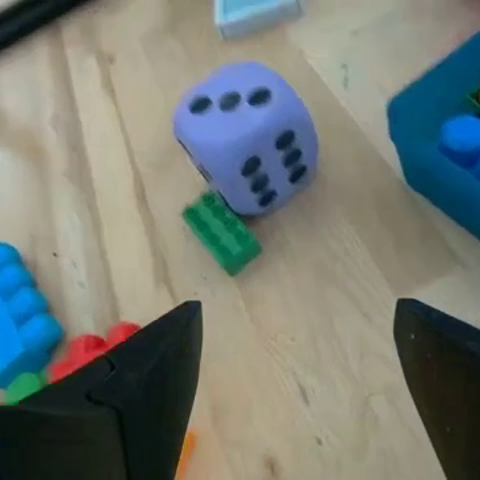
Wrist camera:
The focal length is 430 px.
### To line the blue brick at column 8, row 324 up vertically with the small green plastic brick at column 222, row 232 in the picture, must the blue brick at column 8, row 324 slide to the right?
Yes.

### Between the small green plastic brick at column 222, row 232 and the blue brick at column 8, row 324, which would max() with key set to pixel x return, the small green plastic brick at column 222, row 232 or the blue brick at column 8, row 324?
The small green plastic brick.

